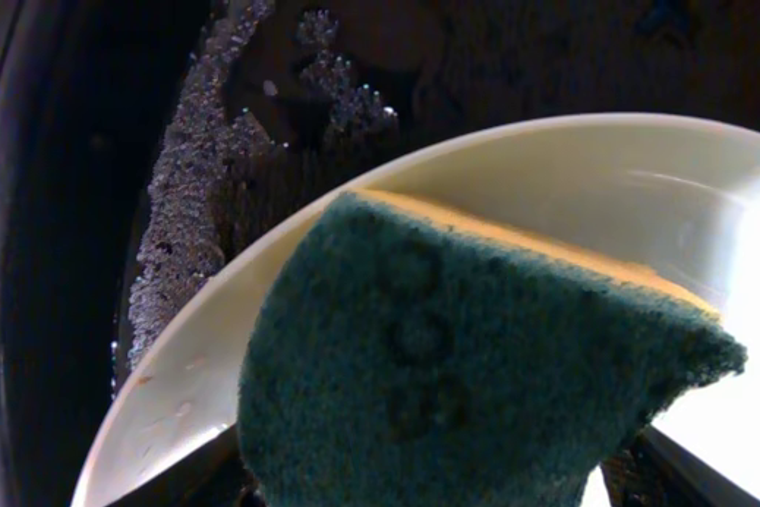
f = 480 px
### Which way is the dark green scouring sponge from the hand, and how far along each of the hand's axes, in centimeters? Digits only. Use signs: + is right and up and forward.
+0.7, +2.4, -1.6

